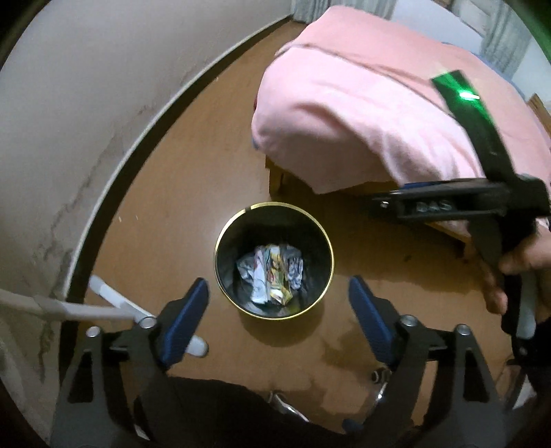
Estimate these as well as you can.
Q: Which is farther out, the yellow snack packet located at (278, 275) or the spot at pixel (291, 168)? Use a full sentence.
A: Seen from the camera, of the yellow snack packet located at (278, 275) and the spot at pixel (291, 168) the further one is the yellow snack packet located at (278, 275).
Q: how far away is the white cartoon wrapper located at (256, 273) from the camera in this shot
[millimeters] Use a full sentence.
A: From where the picture was taken, the white cartoon wrapper located at (256, 273) is about 555 millimeters away.
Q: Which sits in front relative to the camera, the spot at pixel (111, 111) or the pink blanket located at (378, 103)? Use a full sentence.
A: Weighing the spot at pixel (111, 111) against the pink blanket located at (378, 103) for camera distance, the nearer is the pink blanket located at (378, 103).
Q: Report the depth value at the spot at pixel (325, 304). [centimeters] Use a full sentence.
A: From the lens, the spot at pixel (325, 304) is about 61.1 centimeters away.
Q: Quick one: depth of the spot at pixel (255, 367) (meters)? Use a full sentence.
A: The spot at pixel (255, 367) appears at a camera distance of 0.525 meters.
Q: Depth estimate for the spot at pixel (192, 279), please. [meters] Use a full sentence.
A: From the lens, the spot at pixel (192, 279) is about 0.607 meters away.
